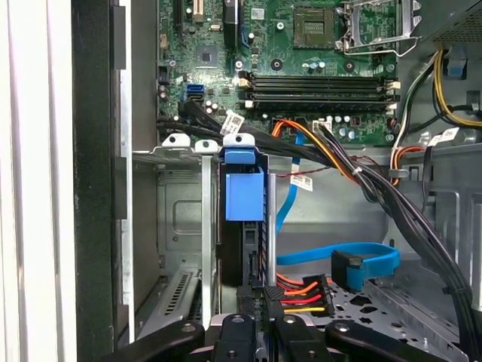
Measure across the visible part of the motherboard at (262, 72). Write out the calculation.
Actual size ≈ 24.4 cm
Opposite edges: (158, 72), (395, 72)
Size in pixels = 395 - 158 = 237 px
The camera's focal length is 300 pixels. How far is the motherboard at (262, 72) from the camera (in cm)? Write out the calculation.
Depth = focal length × actual size / size in pixels = 300 × 24.4 / 237 = 30.9 cm
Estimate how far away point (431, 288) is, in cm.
26.1
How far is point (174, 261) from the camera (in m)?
0.318
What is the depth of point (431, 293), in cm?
26.0
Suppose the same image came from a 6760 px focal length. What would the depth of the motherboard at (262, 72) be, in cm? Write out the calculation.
Depth = focal length × actual size / size in pixels = 6760 × 24.4 / 237 = 696.0 cm
